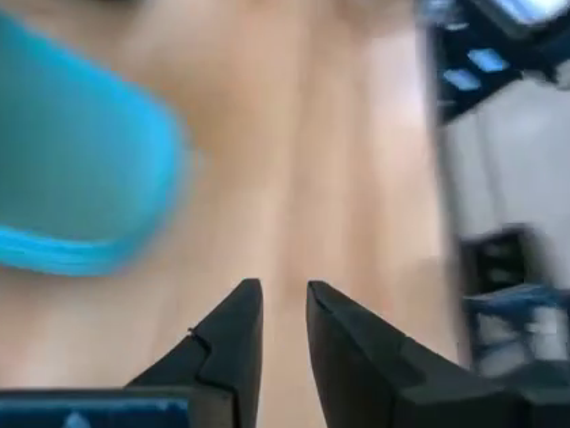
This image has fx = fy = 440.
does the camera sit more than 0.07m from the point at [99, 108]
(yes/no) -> Yes
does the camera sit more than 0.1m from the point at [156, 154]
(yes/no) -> Yes
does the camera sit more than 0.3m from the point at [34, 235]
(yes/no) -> No
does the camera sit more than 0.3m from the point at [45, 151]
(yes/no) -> No
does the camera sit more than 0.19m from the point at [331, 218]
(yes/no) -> Yes
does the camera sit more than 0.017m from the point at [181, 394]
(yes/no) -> Yes
